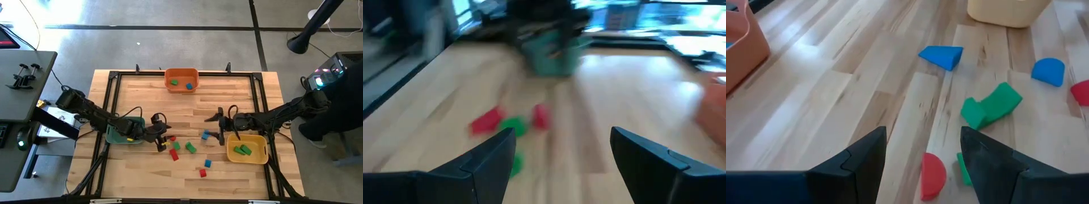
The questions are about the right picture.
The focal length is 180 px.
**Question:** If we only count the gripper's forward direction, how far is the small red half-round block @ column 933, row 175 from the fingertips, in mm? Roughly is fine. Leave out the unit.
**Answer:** 31

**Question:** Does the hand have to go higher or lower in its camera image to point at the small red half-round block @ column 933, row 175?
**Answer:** down

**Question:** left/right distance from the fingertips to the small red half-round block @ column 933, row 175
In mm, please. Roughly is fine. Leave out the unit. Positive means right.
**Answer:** 11

